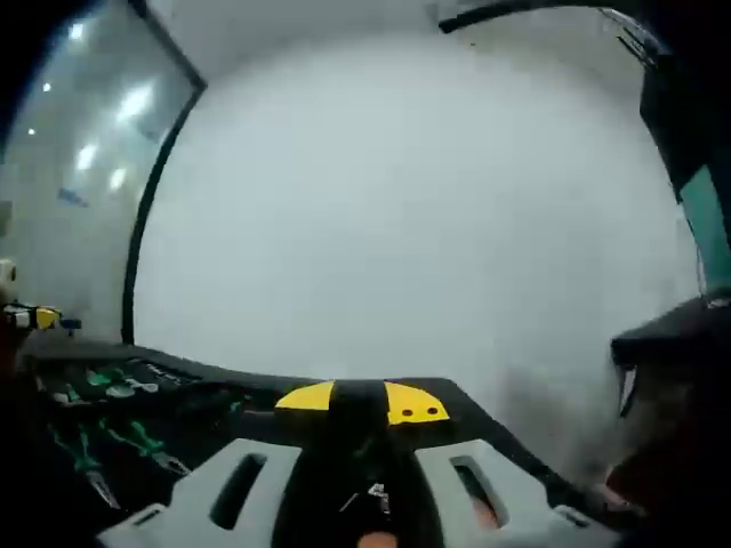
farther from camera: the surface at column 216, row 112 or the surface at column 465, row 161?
The surface at column 216, row 112.
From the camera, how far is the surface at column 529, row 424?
Approx. 0.508 metres.
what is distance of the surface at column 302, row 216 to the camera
Approx. 0.685 metres.
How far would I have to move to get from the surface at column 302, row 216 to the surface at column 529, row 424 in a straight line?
Approx. 0.964 metres.
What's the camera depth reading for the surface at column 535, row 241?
Approx. 0.587 metres.
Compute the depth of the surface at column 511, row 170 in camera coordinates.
Approx. 0.631 metres.
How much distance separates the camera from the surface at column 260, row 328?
Approx. 0.642 metres.
